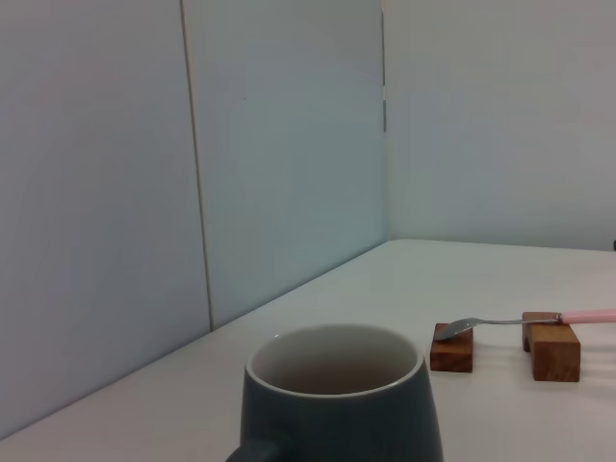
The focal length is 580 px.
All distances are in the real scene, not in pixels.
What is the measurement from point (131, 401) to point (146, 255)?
113 mm

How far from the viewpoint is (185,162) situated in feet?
1.631

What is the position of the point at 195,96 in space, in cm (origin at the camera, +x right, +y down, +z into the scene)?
(-9.0, -11.7, 50.4)

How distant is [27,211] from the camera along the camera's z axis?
380mm

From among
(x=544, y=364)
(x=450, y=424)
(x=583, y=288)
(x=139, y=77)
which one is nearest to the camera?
(x=450, y=424)

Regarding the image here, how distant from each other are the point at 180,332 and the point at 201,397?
0.330 feet

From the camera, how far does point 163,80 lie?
47.1 centimetres

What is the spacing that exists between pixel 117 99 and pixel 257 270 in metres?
0.229

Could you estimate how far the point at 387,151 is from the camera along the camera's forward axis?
2.769ft

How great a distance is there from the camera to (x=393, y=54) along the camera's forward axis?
0.811m

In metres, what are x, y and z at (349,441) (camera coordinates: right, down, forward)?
(0.018, 0.077, 0.218)

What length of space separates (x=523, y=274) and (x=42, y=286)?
48.5cm

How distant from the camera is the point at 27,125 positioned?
1.235 ft

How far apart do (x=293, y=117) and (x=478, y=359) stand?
322mm

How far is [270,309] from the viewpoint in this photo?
0.592 meters

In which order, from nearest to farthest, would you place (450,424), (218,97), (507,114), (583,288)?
(450,424)
(218,97)
(583,288)
(507,114)

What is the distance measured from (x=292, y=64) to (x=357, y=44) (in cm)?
15.9

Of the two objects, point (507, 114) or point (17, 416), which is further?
point (507, 114)

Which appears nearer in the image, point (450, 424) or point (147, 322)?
point (450, 424)

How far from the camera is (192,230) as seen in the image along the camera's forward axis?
511 millimetres

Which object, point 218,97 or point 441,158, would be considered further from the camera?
point 441,158

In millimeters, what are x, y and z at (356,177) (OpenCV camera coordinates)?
(72, -74, 768)

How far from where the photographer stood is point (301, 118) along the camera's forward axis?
64.7 cm
